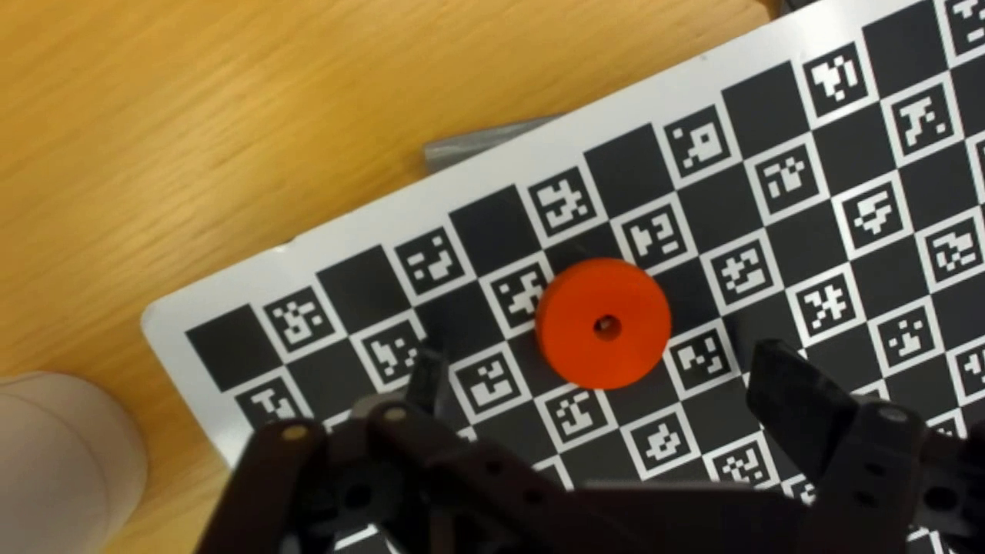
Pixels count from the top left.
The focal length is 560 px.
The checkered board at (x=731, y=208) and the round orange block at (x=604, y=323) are 4.8 centimetres apart.
